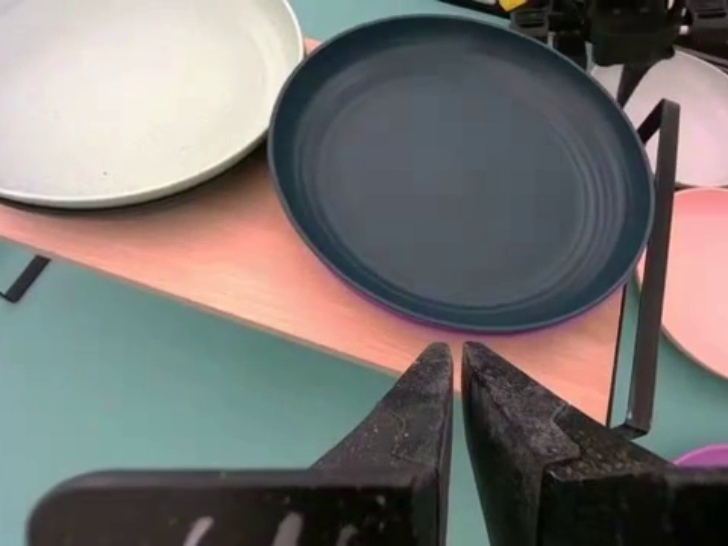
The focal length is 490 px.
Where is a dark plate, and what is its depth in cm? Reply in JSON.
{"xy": [460, 166], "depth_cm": 28.0}
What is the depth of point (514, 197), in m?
0.276
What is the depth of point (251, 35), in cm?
32.1
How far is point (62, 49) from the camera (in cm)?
30.0
